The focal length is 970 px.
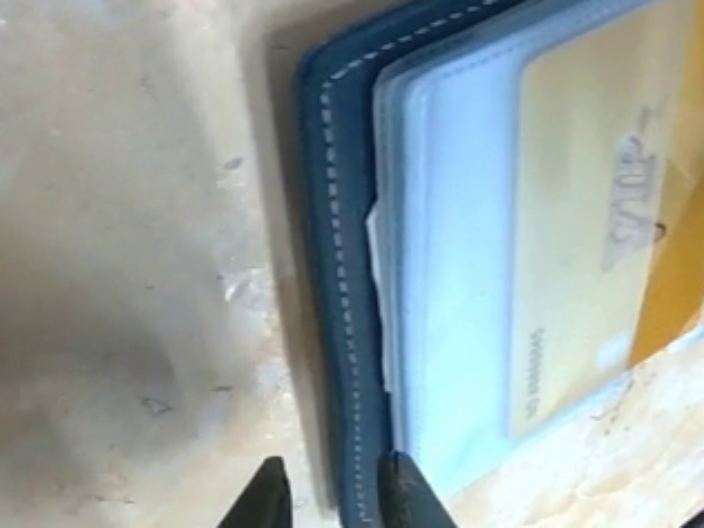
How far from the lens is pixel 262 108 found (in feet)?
0.430

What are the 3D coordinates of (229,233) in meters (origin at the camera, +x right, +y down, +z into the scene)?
(-0.018, -0.004, 0.139)

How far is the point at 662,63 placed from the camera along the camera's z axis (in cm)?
15.7

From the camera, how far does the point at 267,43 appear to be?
0.127 meters

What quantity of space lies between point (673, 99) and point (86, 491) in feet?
0.375

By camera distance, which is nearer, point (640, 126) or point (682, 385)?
point (640, 126)

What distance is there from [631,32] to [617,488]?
0.155 m

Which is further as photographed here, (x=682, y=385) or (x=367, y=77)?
(x=682, y=385)

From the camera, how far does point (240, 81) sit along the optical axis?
0.127 m

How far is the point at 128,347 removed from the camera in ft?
0.453

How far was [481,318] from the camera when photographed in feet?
0.531

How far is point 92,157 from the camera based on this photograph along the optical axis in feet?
0.393

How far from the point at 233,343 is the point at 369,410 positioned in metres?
0.029

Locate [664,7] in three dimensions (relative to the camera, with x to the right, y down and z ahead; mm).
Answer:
(47, -38, 149)

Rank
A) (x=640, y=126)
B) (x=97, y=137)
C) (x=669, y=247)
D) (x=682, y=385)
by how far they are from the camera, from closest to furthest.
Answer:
(x=97, y=137) < (x=640, y=126) < (x=669, y=247) < (x=682, y=385)

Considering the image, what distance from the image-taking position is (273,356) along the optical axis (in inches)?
6.18

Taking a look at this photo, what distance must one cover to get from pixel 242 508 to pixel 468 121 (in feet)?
0.201

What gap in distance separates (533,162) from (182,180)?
2.13 inches

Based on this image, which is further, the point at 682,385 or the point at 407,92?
the point at 682,385

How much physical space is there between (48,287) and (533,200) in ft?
0.245

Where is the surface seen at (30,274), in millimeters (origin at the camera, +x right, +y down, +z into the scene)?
(-41, 1, 123)

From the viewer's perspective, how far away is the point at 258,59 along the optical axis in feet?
0.416

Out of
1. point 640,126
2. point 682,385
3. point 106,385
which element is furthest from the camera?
point 682,385
